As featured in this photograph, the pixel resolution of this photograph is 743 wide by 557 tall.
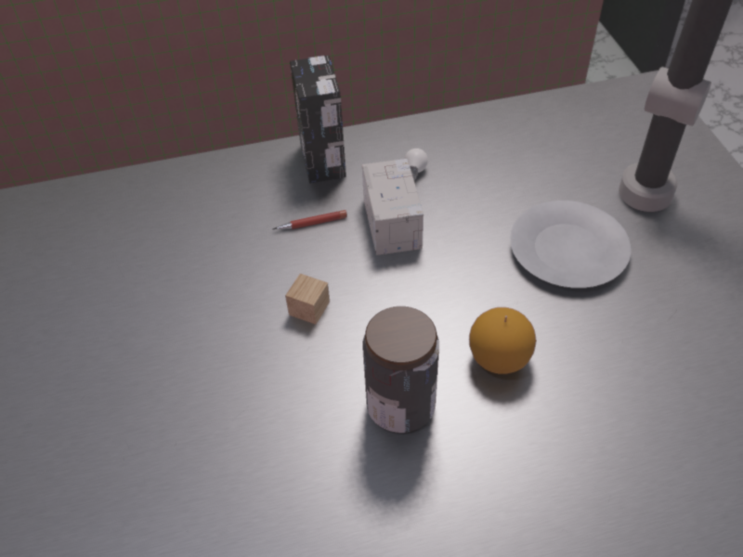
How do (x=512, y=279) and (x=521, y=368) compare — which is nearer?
(x=521, y=368)

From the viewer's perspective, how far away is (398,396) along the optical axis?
0.865 metres

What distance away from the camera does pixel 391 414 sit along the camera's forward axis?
89.8cm

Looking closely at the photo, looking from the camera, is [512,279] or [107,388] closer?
[107,388]

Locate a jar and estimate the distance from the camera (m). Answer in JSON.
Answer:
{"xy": [400, 368], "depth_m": 0.827}

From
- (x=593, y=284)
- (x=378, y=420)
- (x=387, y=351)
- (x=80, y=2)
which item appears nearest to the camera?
(x=387, y=351)

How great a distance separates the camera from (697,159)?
123.1 cm

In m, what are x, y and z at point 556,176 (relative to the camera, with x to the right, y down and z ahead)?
(0.290, -0.159, 1.214)

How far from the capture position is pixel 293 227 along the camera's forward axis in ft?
3.776

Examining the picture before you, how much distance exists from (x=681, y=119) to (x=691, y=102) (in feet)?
0.093

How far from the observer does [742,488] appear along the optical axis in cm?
87.5

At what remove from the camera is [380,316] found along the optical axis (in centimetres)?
86.3

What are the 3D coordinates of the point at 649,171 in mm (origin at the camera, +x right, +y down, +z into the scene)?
(402, -155, 1120)

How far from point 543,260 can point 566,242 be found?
4.9 centimetres

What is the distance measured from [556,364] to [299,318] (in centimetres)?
34.3

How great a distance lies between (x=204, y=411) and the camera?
960 millimetres

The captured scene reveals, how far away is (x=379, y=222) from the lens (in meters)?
1.068

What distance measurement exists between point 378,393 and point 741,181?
0.704 m
